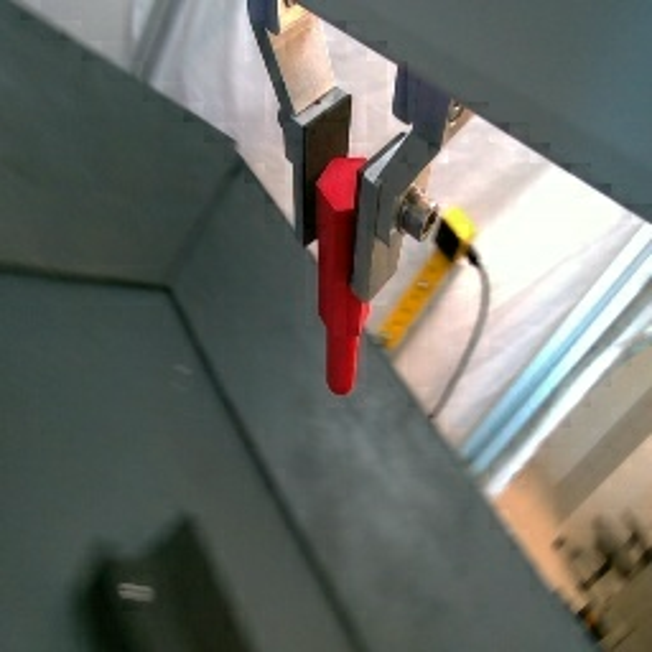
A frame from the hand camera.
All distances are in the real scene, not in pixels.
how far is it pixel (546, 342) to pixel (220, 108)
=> 23.8 inches
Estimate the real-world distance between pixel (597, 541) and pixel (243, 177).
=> 74.8 inches
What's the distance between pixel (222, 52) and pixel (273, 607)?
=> 26.5 inches
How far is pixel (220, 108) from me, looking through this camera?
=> 28.2 inches
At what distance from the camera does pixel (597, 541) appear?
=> 67.1 inches
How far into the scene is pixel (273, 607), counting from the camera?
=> 15.1 inches
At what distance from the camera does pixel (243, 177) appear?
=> 26.3 inches
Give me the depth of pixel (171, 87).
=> 29.8 inches
